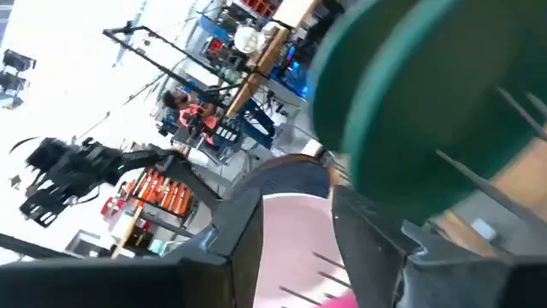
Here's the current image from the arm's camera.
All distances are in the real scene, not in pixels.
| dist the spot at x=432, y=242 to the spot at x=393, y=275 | 0.012 meters |
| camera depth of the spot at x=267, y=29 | 2.234 meters |
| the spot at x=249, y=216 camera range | 0.075 meters |
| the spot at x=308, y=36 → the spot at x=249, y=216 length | 2.800 meters |
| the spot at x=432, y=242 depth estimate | 0.062 meters |
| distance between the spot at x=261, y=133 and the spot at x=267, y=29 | 1.452 meters |
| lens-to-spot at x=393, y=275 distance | 0.063 meters |
